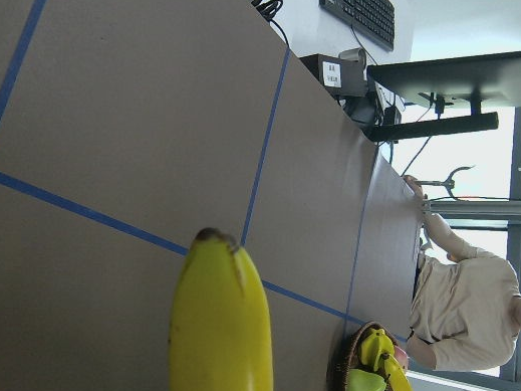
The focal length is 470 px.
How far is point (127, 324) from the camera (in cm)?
54.4
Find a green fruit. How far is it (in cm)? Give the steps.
Location: (366, 385)
Edge pixels: (346, 389), (383, 389)
Apparent size = 383 - 346 = 37 px
True size ≈ 7.3 cm
Distance from the camera = focal length × true size / apparent size = 470 × 7.3 / 37 = 92.7 cm
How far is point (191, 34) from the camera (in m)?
0.622
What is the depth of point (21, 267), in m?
0.446
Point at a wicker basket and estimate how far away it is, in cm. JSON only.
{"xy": [344, 361], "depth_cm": 92.6}
